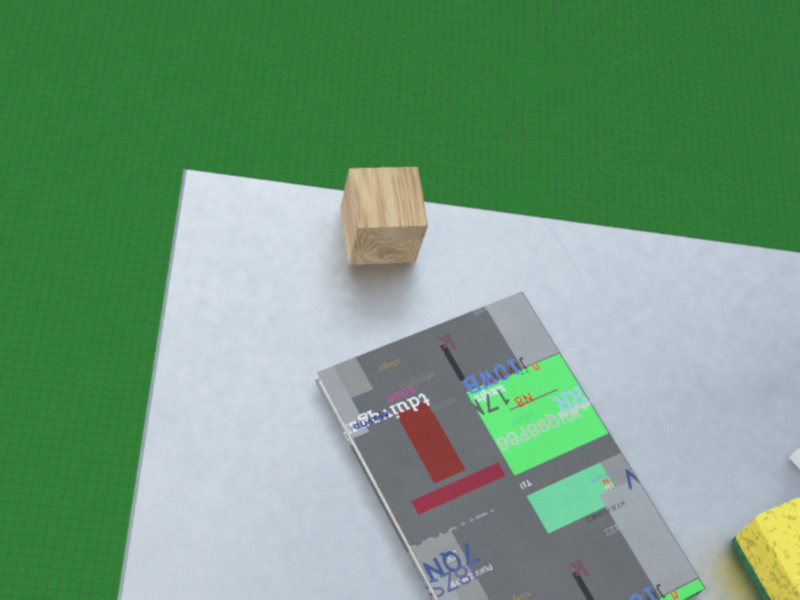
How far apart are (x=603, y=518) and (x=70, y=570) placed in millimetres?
1035

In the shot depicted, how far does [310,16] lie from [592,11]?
45.1cm

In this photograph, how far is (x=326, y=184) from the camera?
1957 millimetres

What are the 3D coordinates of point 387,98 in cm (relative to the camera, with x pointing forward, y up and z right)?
(205.1, 29.5, -1.8)

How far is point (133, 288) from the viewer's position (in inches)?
71.84

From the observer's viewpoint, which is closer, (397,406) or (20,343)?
(397,406)

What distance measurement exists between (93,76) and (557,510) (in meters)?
1.414

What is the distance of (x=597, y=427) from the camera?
0.765m

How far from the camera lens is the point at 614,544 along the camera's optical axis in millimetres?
732

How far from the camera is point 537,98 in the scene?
2099 millimetres

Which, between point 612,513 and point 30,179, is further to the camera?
point 30,179

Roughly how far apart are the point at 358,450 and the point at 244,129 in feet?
4.252

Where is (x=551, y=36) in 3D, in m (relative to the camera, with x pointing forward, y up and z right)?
(2.165, 0.408, 0.234)

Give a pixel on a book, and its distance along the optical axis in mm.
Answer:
(502, 466), 743 mm

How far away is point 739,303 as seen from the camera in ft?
2.738

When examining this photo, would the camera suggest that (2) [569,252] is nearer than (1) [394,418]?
No

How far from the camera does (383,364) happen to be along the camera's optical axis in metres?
0.762

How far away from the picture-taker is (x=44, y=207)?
1.862 metres
